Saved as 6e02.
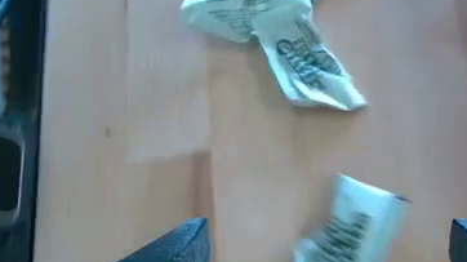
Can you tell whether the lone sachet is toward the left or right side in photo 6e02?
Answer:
Right
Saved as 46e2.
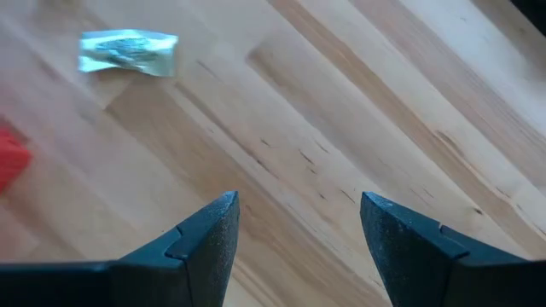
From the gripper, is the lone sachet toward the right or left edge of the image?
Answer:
Left
